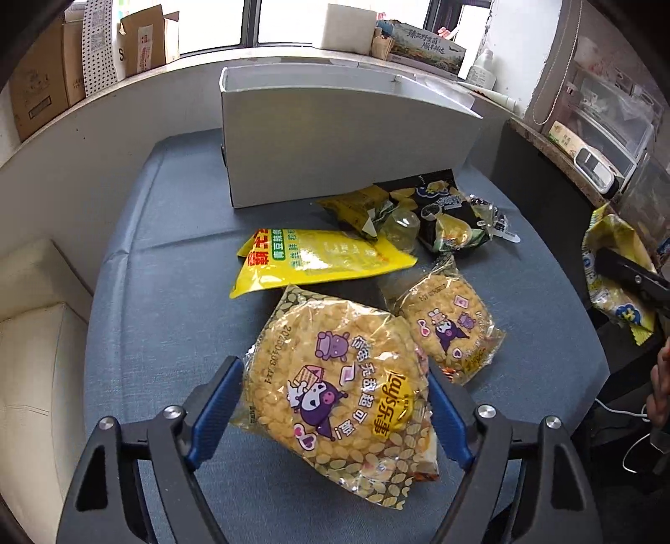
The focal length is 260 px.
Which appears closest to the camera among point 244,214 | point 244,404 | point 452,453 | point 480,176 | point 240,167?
point 452,453

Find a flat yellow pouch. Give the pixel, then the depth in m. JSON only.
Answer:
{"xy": [323, 258], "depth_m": 0.176}

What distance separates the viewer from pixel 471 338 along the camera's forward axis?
168mm

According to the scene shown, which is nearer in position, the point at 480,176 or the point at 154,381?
the point at 154,381

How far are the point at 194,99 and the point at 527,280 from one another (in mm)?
567

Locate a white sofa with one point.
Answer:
(38, 355)

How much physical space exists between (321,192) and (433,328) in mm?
176

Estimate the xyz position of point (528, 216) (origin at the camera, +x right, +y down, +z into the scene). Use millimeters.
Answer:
(951, -353, 928)

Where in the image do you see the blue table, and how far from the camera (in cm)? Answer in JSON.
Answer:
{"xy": [167, 293], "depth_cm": 17.4}

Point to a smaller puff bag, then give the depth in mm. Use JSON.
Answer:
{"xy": [447, 331], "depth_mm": 170}

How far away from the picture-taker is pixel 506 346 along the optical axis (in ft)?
0.62

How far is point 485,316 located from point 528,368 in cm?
7.8

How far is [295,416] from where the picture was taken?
0.311ft

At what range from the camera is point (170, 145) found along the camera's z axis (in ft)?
1.04

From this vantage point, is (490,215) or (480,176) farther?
(480,176)

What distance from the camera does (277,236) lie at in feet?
0.60

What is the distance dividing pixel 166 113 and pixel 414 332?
49.9 cm

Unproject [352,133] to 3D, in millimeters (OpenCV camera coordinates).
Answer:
(20, -144, 204)

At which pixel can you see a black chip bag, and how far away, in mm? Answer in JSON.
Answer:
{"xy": [447, 214], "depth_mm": 233}

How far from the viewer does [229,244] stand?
209 millimetres

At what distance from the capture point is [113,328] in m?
0.15

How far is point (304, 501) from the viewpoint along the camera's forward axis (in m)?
0.11
